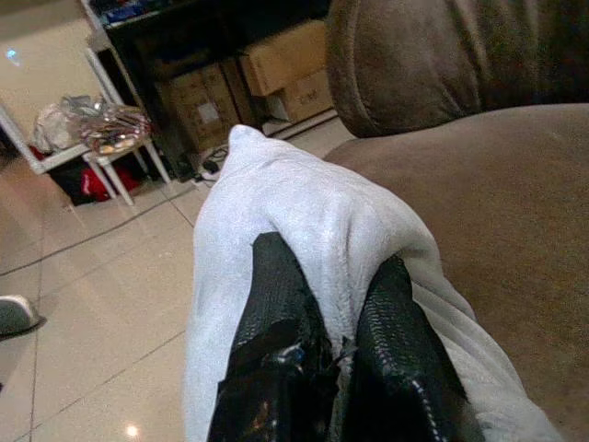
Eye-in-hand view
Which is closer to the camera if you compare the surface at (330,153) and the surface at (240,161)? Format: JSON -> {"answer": "surface at (240,161)"}
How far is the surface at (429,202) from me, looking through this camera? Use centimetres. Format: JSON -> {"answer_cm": 38.1}
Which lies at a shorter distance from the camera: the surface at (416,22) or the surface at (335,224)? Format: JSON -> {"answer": "surface at (335,224)"}
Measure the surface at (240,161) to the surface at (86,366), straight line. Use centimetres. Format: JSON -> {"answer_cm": 98.8}
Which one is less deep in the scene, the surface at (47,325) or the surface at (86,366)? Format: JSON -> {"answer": "surface at (86,366)"}
